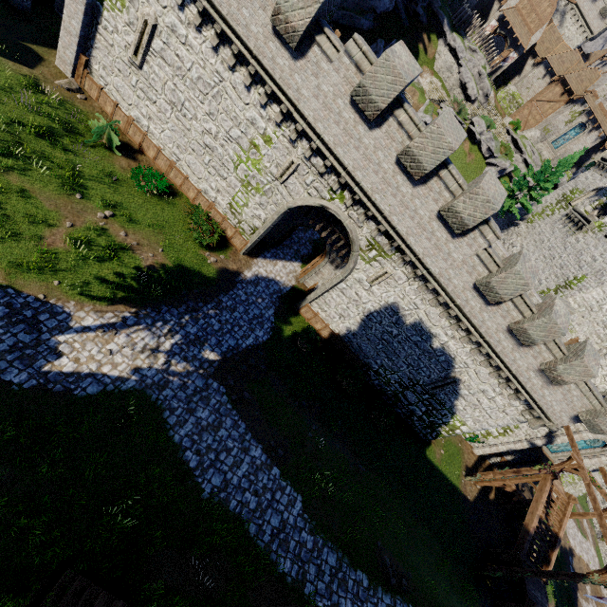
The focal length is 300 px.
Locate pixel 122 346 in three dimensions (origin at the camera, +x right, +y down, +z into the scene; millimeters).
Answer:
(-7144, 1706, 12000)

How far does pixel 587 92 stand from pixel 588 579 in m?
52.1

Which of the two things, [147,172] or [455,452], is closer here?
[147,172]

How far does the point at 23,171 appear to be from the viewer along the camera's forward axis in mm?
12586

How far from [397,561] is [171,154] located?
23619 millimetres

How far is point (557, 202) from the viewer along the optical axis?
103ft

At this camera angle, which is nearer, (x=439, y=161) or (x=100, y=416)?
(x=100, y=416)

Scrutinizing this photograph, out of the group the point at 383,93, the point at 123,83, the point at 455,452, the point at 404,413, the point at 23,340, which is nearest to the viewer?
the point at 23,340

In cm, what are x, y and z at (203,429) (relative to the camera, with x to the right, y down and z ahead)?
(-407, 512, 1236)

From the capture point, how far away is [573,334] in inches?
878

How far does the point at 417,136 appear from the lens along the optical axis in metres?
11.9

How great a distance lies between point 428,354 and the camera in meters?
18.6

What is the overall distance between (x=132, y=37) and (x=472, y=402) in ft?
89.6

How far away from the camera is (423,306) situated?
1692cm

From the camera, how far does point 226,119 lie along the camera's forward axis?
15.0 meters

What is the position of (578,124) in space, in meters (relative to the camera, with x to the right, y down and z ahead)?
(36.07, -23.49, 39.88)

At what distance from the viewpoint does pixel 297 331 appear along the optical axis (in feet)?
63.1

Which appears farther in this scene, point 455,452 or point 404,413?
point 455,452

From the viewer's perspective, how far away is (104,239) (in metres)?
13.6

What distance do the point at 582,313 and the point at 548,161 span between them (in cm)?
1649

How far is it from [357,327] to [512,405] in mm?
10501

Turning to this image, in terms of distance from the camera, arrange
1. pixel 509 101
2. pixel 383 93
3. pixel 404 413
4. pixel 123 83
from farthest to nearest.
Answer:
pixel 509 101
pixel 404 413
pixel 123 83
pixel 383 93

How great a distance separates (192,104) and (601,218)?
31.5m
